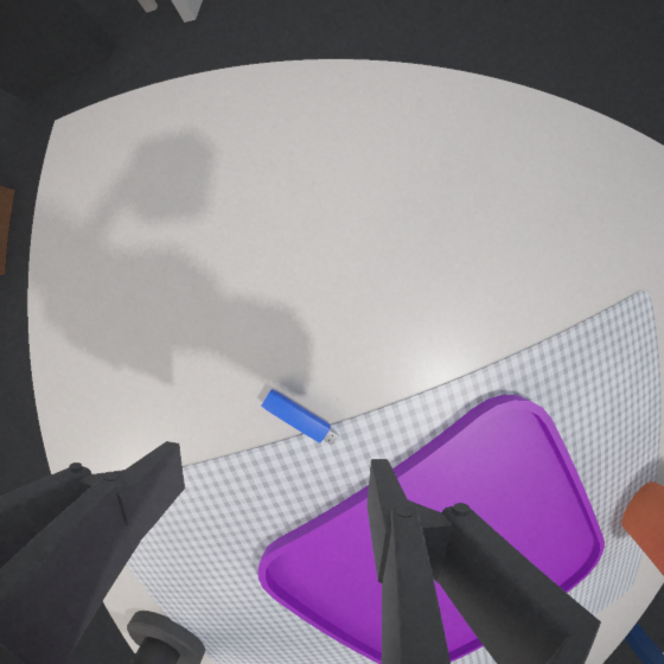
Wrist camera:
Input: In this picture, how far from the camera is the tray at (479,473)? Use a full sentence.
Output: In this image, the depth of the tray at (479,473) is roughly 0.191 meters.
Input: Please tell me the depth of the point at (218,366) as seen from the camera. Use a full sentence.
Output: The estimated depth of the point at (218,366) from the camera is 0.195 meters.
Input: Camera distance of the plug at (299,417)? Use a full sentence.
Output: The camera depth at the plug at (299,417) is 0.186 meters.
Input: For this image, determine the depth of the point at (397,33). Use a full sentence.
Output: The point at (397,33) is at a depth of 0.789 meters.
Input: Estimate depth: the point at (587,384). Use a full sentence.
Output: The picture puts the point at (587,384) at a depth of 0.187 meters.
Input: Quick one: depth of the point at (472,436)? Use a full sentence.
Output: Measured from the camera, the point at (472,436) is 0.189 meters away.
